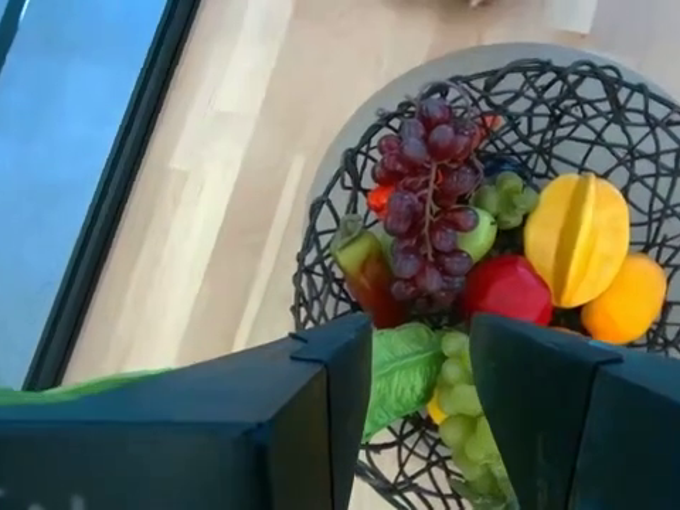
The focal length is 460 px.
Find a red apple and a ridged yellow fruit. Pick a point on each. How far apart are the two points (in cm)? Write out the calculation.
Red apple: at (505, 288), depth ~ 32.3 cm
Ridged yellow fruit: at (575, 237), depth ~ 32.5 cm
Gap across the image ~ 6.3 cm
Depth gap = 32.5 - 32.3 = 0.2 cm
Total distance = sqrt(gap across the image**2 + depth gap**2) = sqrt(6.3**2 + 0.2**2) = 6.3 cm
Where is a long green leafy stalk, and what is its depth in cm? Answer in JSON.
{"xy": [398, 371], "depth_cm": 27.5}
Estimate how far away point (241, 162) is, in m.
0.432
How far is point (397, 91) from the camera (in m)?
0.427
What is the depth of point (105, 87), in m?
1.399
